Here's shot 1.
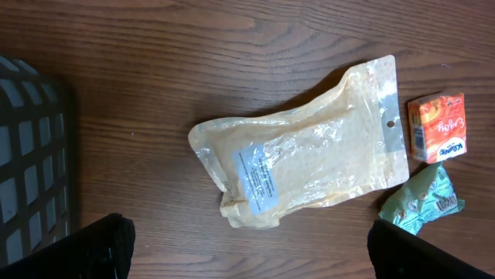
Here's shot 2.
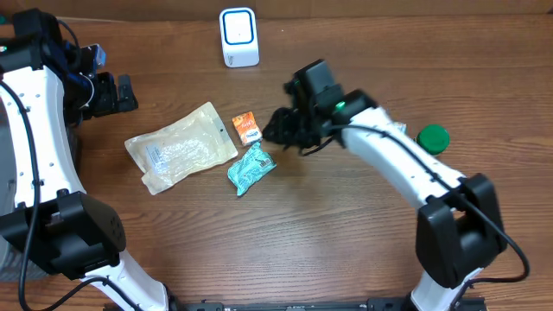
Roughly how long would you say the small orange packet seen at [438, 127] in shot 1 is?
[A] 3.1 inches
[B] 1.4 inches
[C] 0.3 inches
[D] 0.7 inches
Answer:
A
